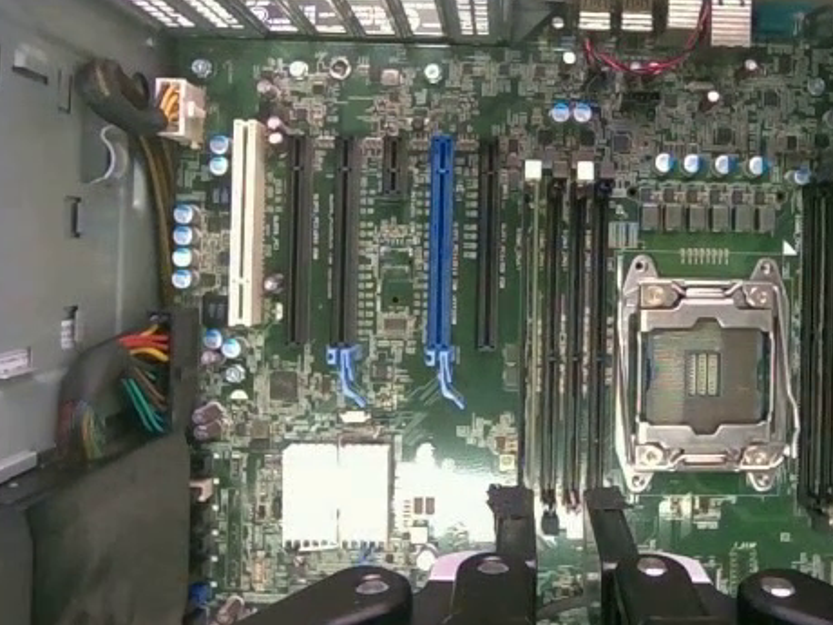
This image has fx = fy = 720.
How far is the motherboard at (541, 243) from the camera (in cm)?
31.7
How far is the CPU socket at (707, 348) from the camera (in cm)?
31.3
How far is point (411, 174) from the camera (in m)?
0.313
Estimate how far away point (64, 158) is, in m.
0.243
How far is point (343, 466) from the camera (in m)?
0.303
